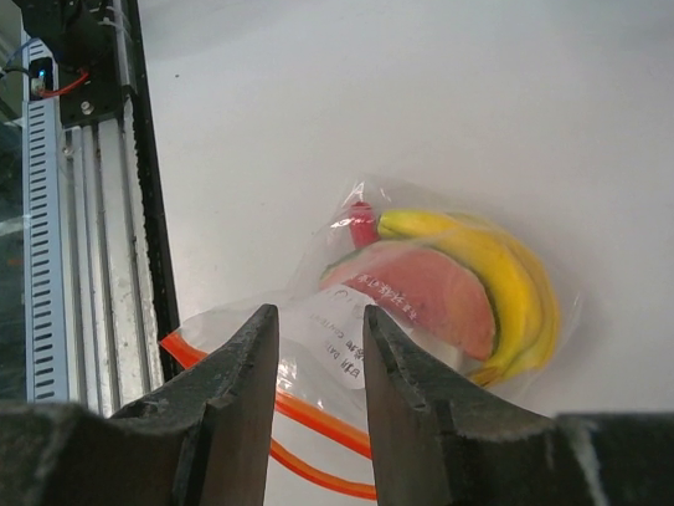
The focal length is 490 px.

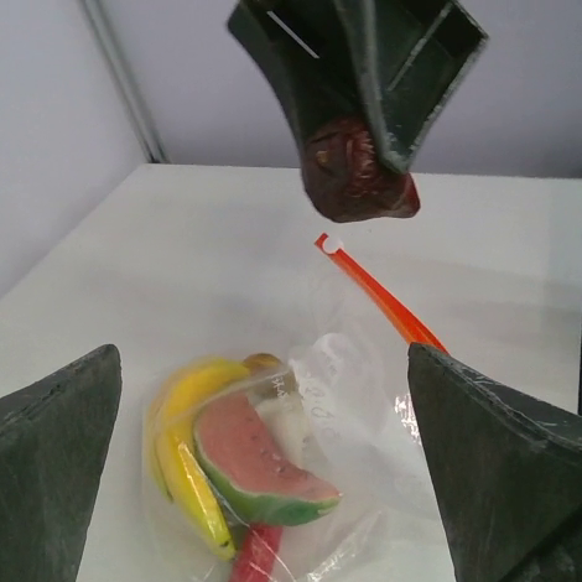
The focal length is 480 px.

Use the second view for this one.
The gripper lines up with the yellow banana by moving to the left.
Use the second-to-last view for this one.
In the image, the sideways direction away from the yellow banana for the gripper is left.
